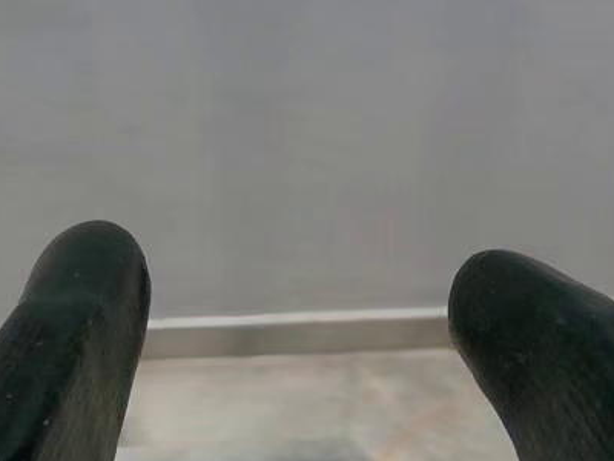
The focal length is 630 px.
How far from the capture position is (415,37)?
0.795 meters

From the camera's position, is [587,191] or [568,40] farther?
[587,191]

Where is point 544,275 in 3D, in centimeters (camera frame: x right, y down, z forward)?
(3.3, 0.6, 9.0)

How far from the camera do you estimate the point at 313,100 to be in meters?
0.825

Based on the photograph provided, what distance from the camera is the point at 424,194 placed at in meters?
0.920

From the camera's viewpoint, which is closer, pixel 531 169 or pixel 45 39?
pixel 45 39

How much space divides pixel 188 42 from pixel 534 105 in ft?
1.504

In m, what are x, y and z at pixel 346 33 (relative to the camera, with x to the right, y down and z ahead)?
(0.048, -0.246, 0.789)

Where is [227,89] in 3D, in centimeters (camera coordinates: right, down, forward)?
(-10.3, -18.2, 81.2)

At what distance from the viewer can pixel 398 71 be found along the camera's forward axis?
81.1cm

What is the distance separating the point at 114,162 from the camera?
0.863m

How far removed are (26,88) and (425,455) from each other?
774 millimetres

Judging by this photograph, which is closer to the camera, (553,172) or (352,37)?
(352,37)

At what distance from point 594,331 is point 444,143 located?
0.819 m

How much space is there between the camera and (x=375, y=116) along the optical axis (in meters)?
0.841

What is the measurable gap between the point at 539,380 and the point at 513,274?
1.9 centimetres

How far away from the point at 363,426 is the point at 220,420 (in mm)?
230

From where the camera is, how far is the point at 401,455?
952 millimetres

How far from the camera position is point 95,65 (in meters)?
0.789

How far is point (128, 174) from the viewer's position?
0.876m

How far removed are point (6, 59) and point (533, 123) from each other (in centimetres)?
69.6
